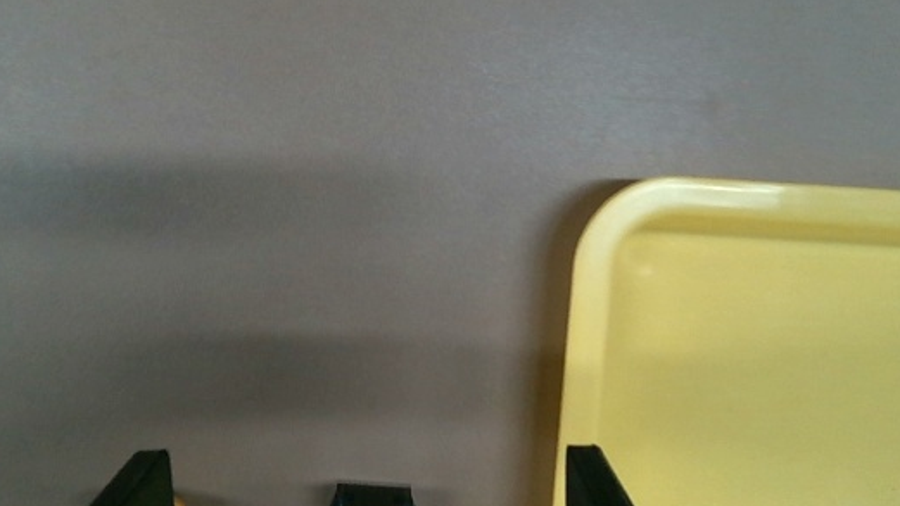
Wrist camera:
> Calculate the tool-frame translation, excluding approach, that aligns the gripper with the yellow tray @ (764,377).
right by 16.3 cm, down by 2.3 cm
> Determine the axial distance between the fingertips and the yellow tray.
roughly 11.8 cm
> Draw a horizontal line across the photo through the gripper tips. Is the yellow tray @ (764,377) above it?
yes
